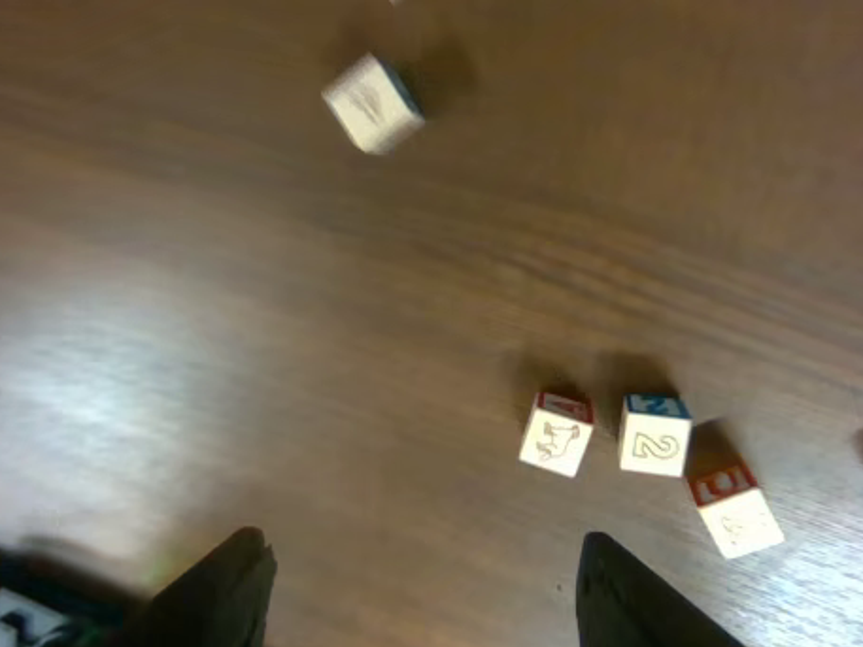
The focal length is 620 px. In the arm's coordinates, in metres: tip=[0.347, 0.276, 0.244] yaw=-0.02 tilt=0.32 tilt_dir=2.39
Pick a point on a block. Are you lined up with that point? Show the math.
Block: pixel (376, 112)
Going straight down, the gripper lands at: (532, 307)
Gap right in the image ≈ -0.075 m
Gap up in the image ≈ 0.097 m
Image right, in the arm's axes = (cos(yaw), sin(yaw)) = (cos(-0.02), sin(-0.02)) = (1.000, -0.020)
Image up, in the arm's axes = (-sin(yaw), cos(yaw)) = (0.020, 1.000)
Move = gap right × image right + gap up × image up = -0.075 × (1.000, -0.020) + 0.097 × (0.020, 1.000) = (-0.073, 0.099) m
New position = tip + move = (0.347, 0.276) + (-0.073, 0.099) = (0.274, 0.375) m
Length of the move = √((-0.073)² + 0.099²) = 0.123 m
Lined up (within 0.02 m)? 0.123 ≥ 0.02, so no
